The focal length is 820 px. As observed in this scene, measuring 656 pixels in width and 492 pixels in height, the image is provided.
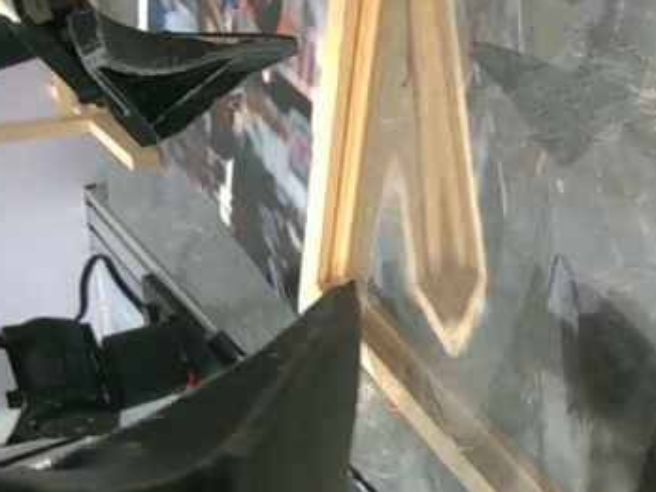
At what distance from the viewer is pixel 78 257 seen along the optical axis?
3.252 ft

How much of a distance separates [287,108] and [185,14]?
0.15 metres

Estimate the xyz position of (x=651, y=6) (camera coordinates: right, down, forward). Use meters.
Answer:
(0.099, -0.074, 0.235)

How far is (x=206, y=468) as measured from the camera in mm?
70

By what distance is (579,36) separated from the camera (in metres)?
0.26

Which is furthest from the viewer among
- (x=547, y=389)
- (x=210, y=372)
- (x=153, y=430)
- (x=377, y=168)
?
(x=210, y=372)

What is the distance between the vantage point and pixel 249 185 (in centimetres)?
53.1

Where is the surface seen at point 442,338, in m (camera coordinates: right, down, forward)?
(0.053, 0.043, 0.376)

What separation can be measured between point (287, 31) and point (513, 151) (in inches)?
7.24

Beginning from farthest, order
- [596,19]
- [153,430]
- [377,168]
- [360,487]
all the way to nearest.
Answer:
[360,487] > [377,168] > [596,19] > [153,430]

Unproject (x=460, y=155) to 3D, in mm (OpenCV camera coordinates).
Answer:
(56, -38, 336)

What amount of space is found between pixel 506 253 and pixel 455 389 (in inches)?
3.10

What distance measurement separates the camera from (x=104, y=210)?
2.924ft

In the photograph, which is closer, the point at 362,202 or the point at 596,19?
the point at 596,19

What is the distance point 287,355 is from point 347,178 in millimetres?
311

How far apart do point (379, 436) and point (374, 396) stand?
24 mm

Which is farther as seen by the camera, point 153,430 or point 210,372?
point 210,372

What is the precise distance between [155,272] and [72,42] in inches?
17.80

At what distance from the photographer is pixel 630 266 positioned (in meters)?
0.27

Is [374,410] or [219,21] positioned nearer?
[374,410]

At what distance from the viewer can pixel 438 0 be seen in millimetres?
328

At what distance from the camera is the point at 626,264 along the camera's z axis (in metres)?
0.27

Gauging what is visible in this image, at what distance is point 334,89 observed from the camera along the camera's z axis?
0.39m
